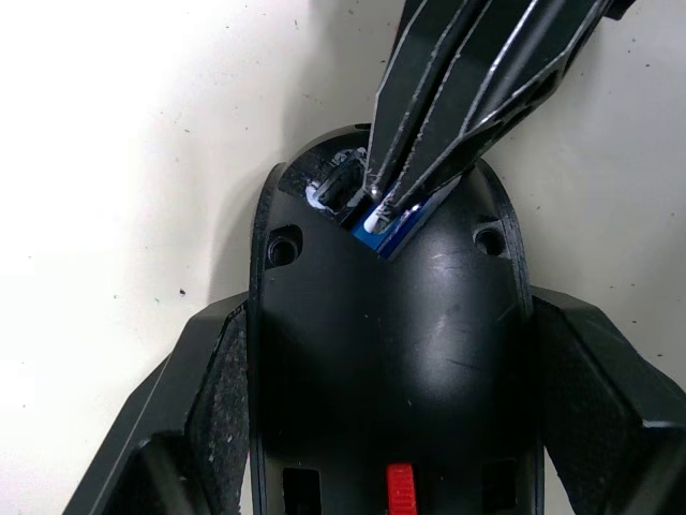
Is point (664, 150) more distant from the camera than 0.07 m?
Yes.
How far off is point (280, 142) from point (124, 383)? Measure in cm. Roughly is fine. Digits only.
7
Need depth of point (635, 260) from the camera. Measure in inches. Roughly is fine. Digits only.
4
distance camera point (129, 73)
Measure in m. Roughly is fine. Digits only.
0.12
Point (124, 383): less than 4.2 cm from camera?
No.
